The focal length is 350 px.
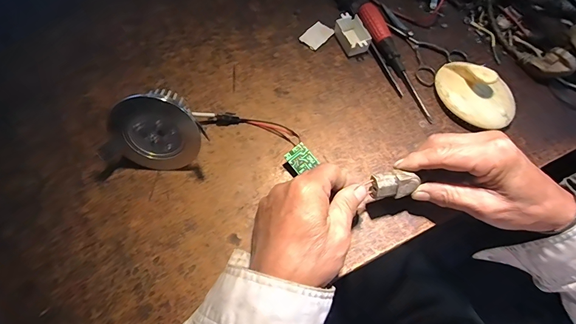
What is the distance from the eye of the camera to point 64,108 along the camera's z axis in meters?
0.379

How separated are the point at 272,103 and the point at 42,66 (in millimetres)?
262

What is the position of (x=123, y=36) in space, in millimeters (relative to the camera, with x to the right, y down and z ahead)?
(-196, -149, 422)

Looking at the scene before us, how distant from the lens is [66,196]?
1.113 feet

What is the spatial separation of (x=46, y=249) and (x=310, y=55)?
1.104ft

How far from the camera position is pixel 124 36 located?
423 millimetres

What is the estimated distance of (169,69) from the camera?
409mm

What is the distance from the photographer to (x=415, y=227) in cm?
34.4

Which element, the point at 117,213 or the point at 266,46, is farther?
the point at 266,46

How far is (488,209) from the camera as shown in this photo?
30.3 cm

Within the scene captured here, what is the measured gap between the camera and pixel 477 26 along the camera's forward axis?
17.77 inches

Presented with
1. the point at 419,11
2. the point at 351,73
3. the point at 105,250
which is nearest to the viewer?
the point at 105,250

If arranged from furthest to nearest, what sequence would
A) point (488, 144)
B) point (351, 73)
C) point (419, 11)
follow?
point (419, 11)
point (351, 73)
point (488, 144)

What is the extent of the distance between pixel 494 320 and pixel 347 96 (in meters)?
0.953

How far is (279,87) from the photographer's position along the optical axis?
40.4cm

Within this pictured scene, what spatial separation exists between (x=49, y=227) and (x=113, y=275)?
0.076m

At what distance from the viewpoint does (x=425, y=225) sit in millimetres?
344

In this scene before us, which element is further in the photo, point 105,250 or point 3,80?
point 3,80

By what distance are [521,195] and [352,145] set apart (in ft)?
0.512

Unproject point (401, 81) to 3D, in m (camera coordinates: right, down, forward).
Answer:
(0.133, -0.094, 0.414)

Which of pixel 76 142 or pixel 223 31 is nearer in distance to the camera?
pixel 76 142

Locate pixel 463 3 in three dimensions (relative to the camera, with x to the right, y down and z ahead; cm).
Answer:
(23.1, -20.9, 46.7)

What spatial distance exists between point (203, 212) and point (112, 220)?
8.4 cm
